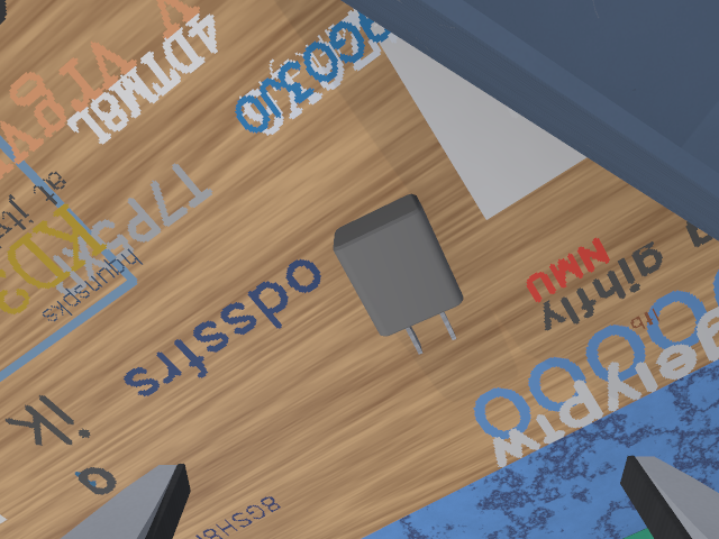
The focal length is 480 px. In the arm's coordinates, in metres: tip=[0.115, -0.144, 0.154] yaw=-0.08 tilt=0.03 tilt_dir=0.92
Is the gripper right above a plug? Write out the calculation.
Plug: at (398, 267)
Spot straight below the gripper: (386, 332)
Offset right in the picture ≈ 0.002 m
Offset up in the picture ≈ 0.035 m
Picture right, in the arm's axes = (cos(yaw), sin(yaw)) = (cos(-0.08), sin(-0.08)) = (0.997, -0.080)
Picture up, in the arm's axes = (-sin(yaw), cos(yaw)) = (0.080, 0.997)
Move = offset right × picture right + offset up × picture up = 0.002 × (0.997, -0.080) + 0.035 × (0.080, 0.997) = (0.005, 0.035) m
New position = tip + move = (0.115, -0.144) + (0.005, 0.035) = (0.120, -0.109) m
Distance to move = √(0.005² + 0.035²) = 0.035 m
Lined up (within 0.02 m)? 0.035 ≥ 0.02, so no
